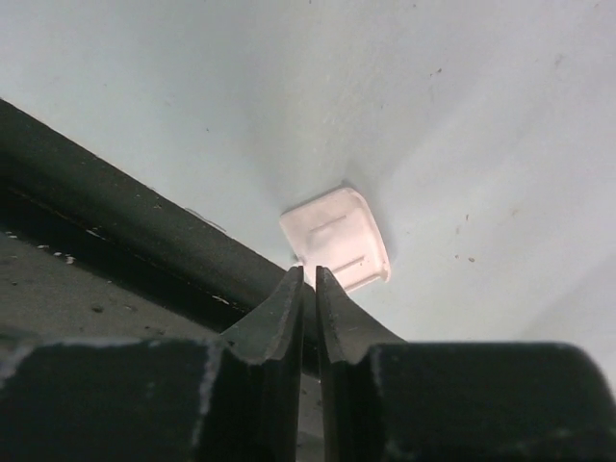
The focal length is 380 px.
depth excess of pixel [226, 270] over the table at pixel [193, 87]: 5 cm
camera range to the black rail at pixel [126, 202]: 16 cm
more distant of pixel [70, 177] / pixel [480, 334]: pixel [480, 334]
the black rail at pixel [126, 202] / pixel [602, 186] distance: 22 cm
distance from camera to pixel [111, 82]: 12 cm
